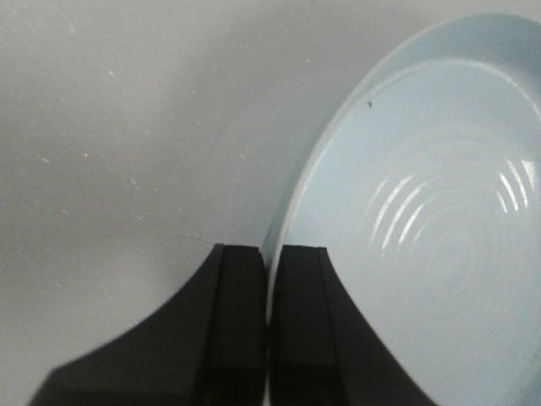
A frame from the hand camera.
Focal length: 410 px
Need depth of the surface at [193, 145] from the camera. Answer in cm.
15.4 centimeters
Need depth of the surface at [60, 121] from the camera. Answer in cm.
13.8 centimeters
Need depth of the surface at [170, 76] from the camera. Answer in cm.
15.0 centimeters
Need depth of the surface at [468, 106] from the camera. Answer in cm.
16.3 centimeters
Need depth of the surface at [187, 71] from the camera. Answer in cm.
15.2 centimeters
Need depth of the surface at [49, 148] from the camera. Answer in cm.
13.8 centimeters
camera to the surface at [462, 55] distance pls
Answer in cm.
15.7 centimeters
